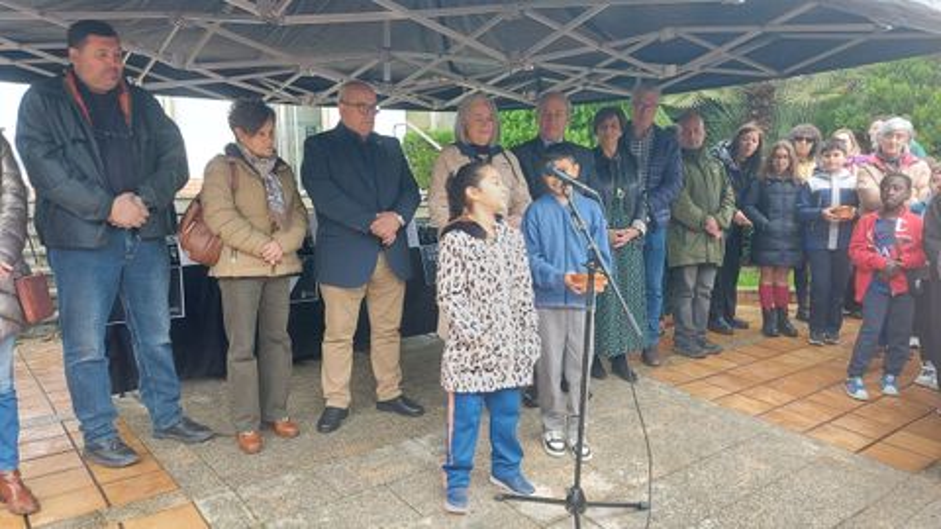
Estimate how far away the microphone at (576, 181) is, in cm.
243.6
